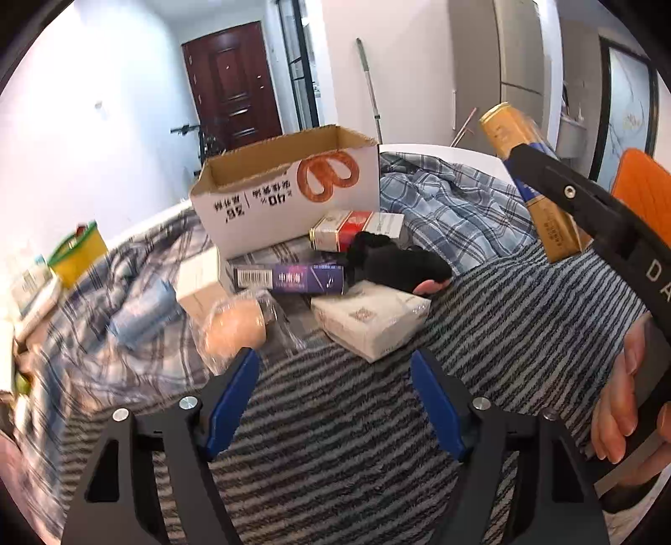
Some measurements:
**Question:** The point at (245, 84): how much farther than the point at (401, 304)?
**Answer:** 2.665 m

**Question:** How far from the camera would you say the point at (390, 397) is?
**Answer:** 0.139 m

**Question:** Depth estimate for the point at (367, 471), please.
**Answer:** 0.110 m

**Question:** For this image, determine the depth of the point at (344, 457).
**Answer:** 0.117 m

